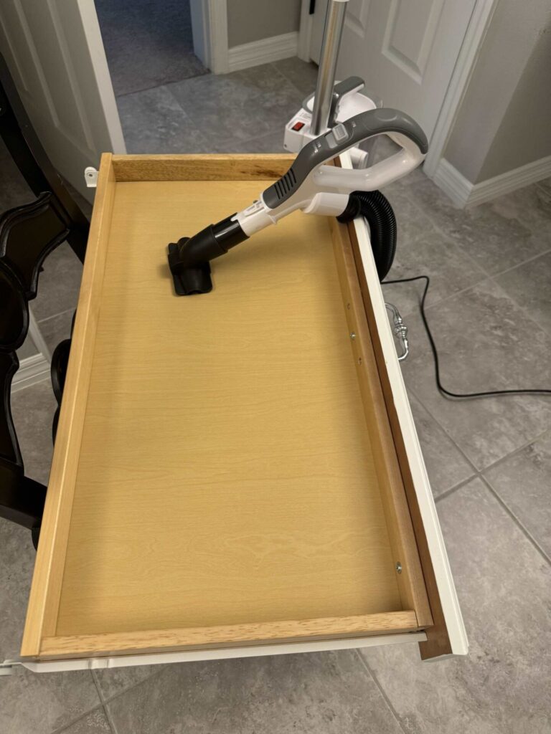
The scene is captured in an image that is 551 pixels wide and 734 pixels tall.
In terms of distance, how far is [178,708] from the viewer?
114 cm

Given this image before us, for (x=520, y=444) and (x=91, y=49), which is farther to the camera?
(x=520, y=444)

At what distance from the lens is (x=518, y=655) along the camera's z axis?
1229 mm

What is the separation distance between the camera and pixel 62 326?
1652mm

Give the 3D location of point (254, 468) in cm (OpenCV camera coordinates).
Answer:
(-3, 14, 76)

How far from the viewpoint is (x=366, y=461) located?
2.53 feet

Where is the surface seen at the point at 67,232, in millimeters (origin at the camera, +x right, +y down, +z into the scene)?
(-355, -230, 951)

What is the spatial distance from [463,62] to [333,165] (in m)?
1.08

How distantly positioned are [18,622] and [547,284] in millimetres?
1807

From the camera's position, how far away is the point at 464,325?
1.74m

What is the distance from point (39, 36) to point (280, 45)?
1.35 meters

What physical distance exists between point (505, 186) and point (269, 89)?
110cm

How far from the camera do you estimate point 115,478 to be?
744 millimetres

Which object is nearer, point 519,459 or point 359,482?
point 359,482

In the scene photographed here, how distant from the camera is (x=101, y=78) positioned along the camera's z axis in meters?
1.33

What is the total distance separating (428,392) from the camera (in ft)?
5.24

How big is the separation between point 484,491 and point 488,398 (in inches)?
11.3

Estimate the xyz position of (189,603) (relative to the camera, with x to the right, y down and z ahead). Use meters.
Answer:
(-0.10, 0.28, 0.66)

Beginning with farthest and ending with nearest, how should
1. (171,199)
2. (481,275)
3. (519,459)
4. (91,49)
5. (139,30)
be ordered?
(139,30) > (481,275) > (519,459) > (91,49) > (171,199)

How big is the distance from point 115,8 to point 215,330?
2.65 meters

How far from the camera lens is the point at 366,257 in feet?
2.89

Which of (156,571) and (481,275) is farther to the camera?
(481,275)

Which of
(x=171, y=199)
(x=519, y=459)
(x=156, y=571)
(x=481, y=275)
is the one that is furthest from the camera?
(x=481, y=275)
